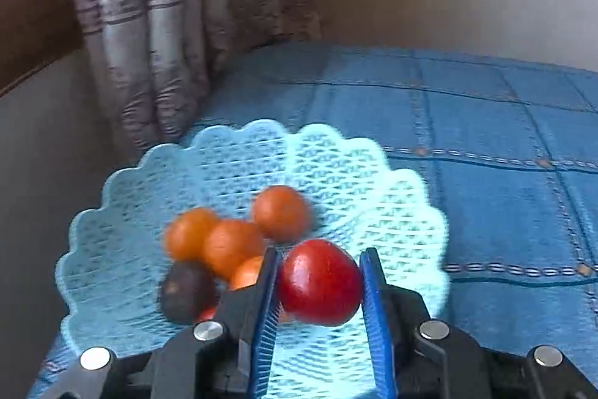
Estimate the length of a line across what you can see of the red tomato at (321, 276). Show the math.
True size ≈ 2.6 cm
Endpoints: (313, 323), (328, 241)
Size in the image = √((328 - 313)² + (323 - 241)²) = 83 px
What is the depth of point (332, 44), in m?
0.57
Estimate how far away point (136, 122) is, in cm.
31.2
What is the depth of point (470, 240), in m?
0.26
